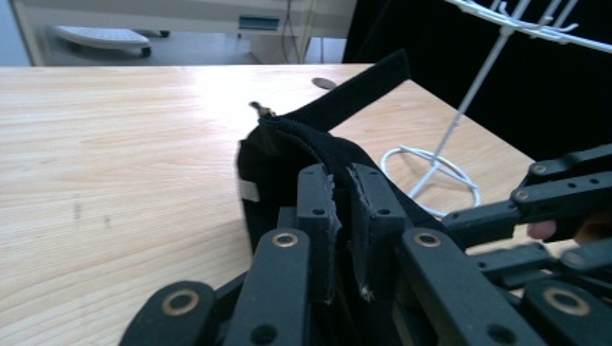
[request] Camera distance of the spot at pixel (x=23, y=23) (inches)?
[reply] Roughly 41.4 inches from the viewpoint.
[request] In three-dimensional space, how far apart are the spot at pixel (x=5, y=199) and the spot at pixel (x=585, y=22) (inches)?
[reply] Just about 56.9 inches.
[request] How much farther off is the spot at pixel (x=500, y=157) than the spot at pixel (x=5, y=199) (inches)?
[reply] Estimated 10.4 inches.
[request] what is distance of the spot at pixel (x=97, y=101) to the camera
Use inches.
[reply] Around 15.1 inches.
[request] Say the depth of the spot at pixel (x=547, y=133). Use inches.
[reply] About 40.9 inches.
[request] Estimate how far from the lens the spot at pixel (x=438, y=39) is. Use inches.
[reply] I'd estimate 48.0 inches.
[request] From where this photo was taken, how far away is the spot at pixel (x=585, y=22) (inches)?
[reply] 39.1 inches or so.
